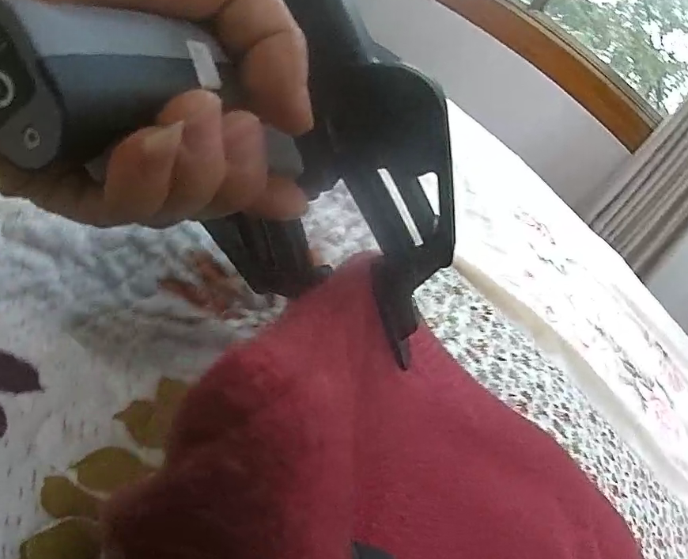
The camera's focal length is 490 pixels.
Prompt: camera to point (394, 104) longer than camera to point (593, 402)? Write 1 for yes and 0 for no.
Response: 0

Prompt: distance between point (625, 356) and point (98, 372)? Roughly is fine.
Response: 0.74 metres

Prompt: Tell me the distance between the camera and point (98, 372). Roughly is fine.
Response: 0.16 metres

